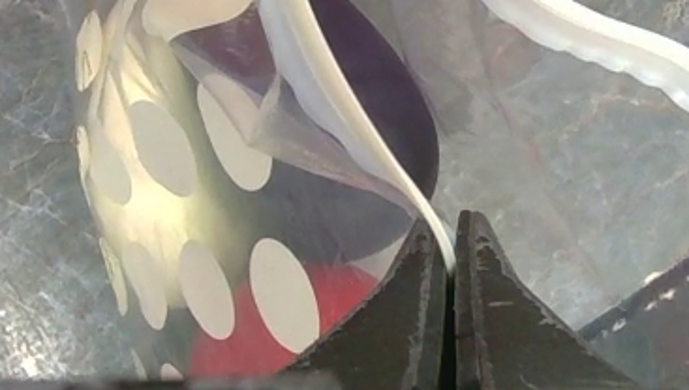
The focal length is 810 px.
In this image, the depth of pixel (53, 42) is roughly 34.9 centimetres.
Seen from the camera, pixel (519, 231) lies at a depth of 39.2 centimetres.
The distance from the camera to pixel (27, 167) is 34.6 centimetres.
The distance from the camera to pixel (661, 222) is 40.9 centimetres.
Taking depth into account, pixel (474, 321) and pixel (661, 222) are 34.8 centimetres apart.
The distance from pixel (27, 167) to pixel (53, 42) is 5.2 centimetres.
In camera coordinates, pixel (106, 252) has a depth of 32.6 centimetres.
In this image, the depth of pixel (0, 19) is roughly 34.4 centimetres.
